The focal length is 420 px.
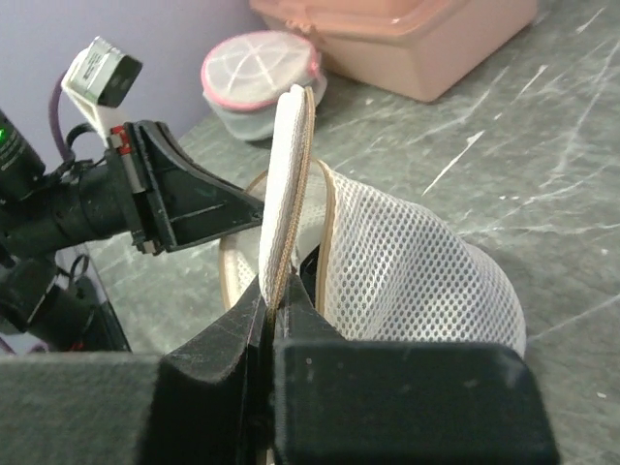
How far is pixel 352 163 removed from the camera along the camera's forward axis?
1.662 feet

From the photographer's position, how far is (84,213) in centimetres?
30.8

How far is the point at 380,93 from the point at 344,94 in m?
0.061

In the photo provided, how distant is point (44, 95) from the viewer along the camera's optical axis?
2.090 feet

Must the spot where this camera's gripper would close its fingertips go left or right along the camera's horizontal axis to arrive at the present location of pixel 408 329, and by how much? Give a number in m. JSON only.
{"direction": "right", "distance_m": 0.061}

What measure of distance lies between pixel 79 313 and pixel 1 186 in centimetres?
25.9

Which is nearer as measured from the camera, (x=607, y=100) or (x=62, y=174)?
(x=62, y=174)

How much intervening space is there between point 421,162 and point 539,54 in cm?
19.2

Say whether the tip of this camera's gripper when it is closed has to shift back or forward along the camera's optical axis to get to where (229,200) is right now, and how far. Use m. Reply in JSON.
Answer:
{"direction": "forward", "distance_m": 0.179}

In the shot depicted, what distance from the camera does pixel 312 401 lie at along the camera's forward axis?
0.101 feet

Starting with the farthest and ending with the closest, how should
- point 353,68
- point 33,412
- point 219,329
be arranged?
point 353,68 → point 219,329 → point 33,412

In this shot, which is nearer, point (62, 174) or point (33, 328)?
point (62, 174)

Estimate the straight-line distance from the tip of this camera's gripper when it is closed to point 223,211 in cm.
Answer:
19.1

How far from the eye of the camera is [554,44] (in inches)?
19.07

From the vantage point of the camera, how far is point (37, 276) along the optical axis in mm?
435

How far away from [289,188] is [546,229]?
0.302 m

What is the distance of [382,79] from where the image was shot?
542mm

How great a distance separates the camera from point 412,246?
230 millimetres

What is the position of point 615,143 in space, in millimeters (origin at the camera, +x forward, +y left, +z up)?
(368, -264, 77)

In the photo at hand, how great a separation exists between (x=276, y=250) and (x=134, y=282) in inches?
19.10

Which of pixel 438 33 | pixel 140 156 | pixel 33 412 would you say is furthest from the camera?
pixel 438 33

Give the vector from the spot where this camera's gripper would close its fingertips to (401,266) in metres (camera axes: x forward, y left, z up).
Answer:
(0.075, -0.059, 0.000)

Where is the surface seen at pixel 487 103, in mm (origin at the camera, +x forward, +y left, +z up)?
(471, -197, 144)

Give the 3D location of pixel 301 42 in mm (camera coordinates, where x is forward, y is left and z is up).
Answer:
(559, 11, 255)

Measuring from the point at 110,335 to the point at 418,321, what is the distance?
40.9 cm

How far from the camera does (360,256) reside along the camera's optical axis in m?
0.219

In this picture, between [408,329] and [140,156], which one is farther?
[140,156]
